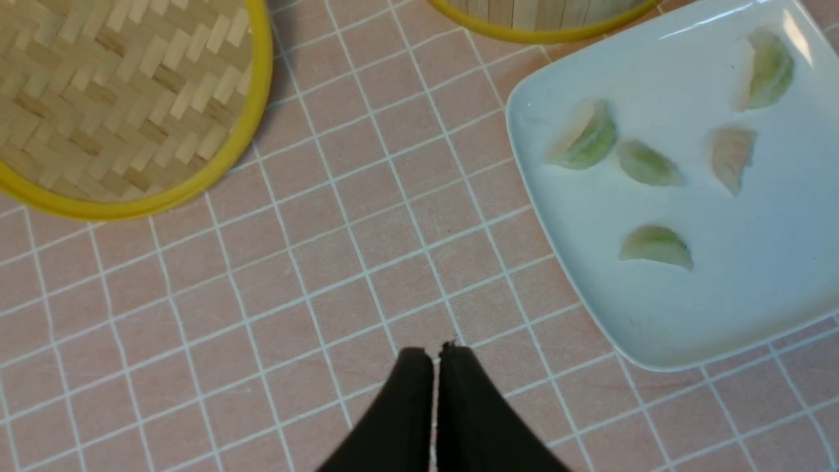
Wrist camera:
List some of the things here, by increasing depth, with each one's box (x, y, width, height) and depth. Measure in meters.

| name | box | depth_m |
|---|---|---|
| green vegetable wedge | [619, 226, 74, 45] | 0.405 |
| white square plate | [507, 0, 332, 370] | 0.408 |
| green vegetable wedge | [743, 30, 52, 79] | 0.417 |
| green vegetable wedge | [617, 140, 67, 46] | 0.420 |
| green vegetable wedge | [546, 100, 71, 70] | 0.425 |
| woven bamboo tray | [0, 0, 273, 220] | 0.474 |

